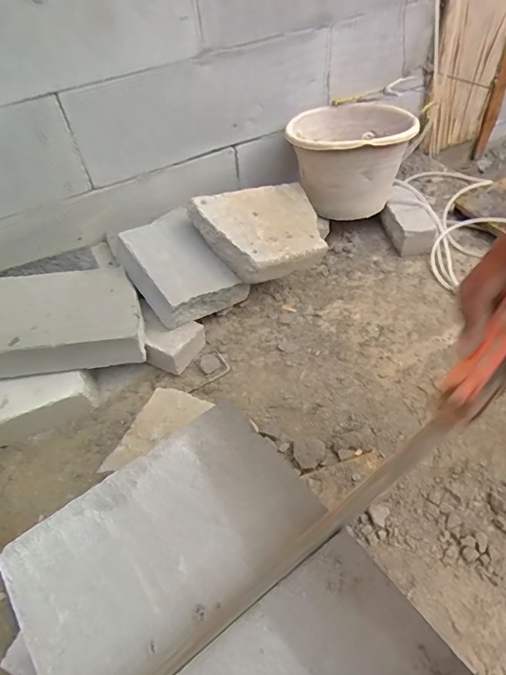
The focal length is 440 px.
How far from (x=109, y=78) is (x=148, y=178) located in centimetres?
22.0

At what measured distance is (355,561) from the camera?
29.0 cm

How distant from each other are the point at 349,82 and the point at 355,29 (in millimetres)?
110

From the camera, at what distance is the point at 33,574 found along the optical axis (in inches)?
11.95

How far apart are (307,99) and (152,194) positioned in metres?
0.448

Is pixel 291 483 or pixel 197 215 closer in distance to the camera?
pixel 291 483

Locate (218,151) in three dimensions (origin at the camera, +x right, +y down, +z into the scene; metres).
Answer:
(-0.083, -0.457, 1.085)

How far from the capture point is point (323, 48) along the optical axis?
40.49 inches

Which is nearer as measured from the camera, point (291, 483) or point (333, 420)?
point (291, 483)

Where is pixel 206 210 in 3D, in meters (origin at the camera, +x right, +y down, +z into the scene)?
(-0.094, -0.256, 0.893)

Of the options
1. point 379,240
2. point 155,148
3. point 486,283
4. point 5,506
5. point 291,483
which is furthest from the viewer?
point 379,240

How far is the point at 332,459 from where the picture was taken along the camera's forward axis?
0.759 meters

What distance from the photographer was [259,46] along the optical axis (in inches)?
37.14

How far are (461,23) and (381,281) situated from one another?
2.393ft

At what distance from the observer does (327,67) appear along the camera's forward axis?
3.474 feet

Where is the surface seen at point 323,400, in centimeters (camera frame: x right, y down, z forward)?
(13.7, 12.1, 84.8)

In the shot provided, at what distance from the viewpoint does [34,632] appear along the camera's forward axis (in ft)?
0.925

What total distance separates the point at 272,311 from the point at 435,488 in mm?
497

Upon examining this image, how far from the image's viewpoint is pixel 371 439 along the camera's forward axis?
77.3 centimetres

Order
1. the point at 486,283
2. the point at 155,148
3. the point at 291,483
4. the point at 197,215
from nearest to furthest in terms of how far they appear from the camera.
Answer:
the point at 486,283 → the point at 291,483 → the point at 197,215 → the point at 155,148

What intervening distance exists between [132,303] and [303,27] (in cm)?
72.1

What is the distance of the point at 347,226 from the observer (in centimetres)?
117.8
